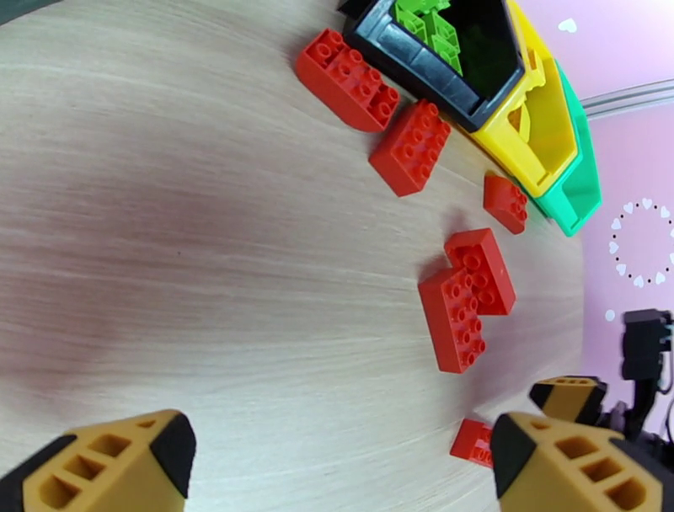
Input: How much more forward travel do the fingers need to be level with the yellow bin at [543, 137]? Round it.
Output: 0.26 m.
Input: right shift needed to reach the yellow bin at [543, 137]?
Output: Yes.
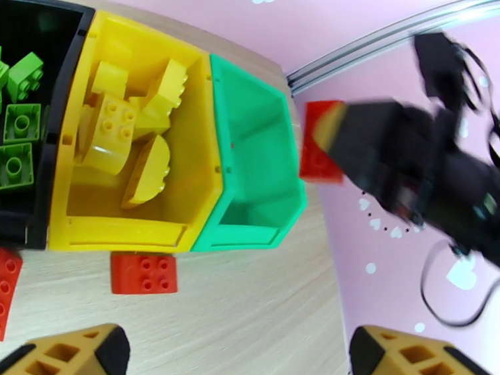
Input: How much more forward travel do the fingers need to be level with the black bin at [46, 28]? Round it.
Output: 0.14 m.
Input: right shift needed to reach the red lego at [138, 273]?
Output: No.
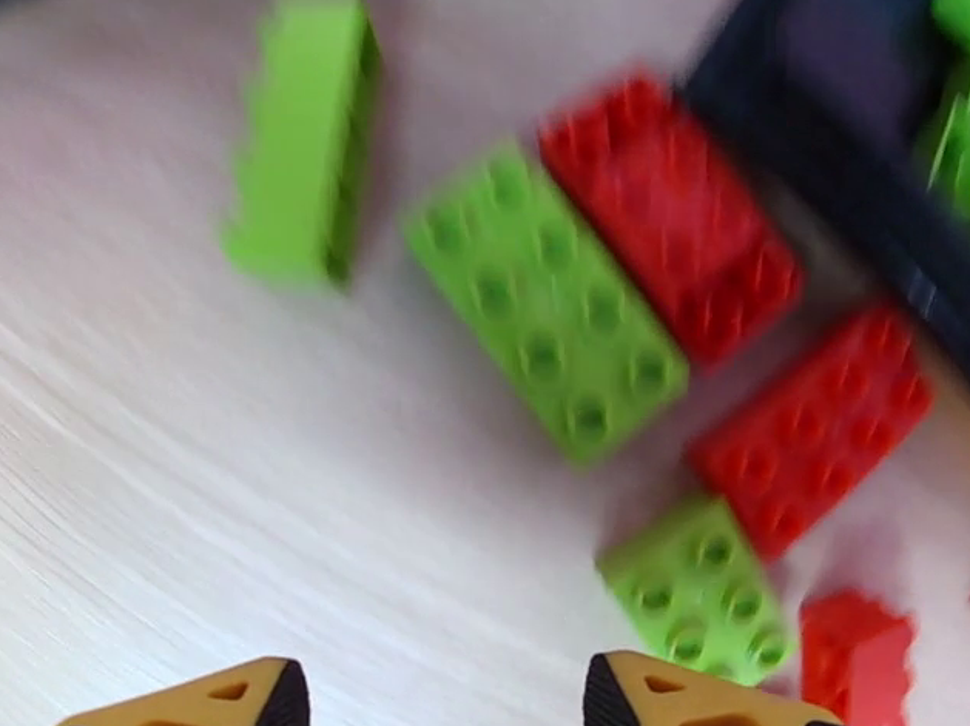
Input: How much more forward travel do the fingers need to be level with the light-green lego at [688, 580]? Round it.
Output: 0.04 m.
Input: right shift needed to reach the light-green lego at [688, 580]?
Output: Yes.
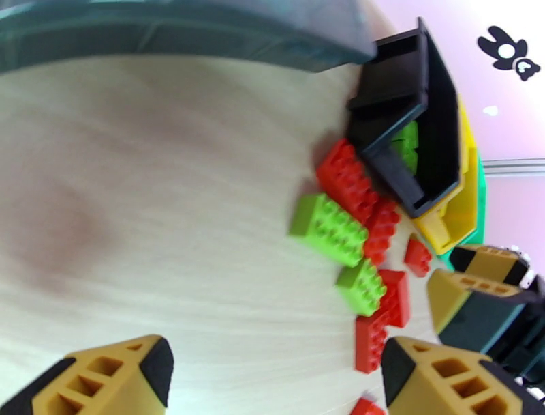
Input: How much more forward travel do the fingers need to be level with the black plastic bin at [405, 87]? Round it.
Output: 0.16 m.
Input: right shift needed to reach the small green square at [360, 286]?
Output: Yes.
